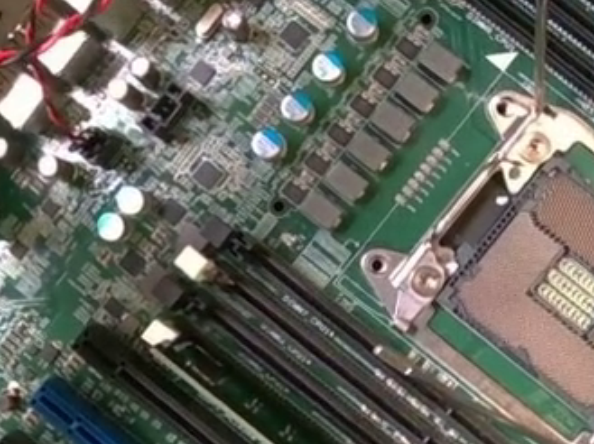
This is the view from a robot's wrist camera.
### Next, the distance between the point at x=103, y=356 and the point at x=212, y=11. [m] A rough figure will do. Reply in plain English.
I'd say 0.10 m.

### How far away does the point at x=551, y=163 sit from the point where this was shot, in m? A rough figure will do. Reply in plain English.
Its depth is about 0.19 m.

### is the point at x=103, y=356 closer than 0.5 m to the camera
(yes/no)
yes

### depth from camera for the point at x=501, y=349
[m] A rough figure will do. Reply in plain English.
Somewhere near 0.20 m.

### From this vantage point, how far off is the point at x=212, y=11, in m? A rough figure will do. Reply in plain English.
Somewhere near 0.20 m.

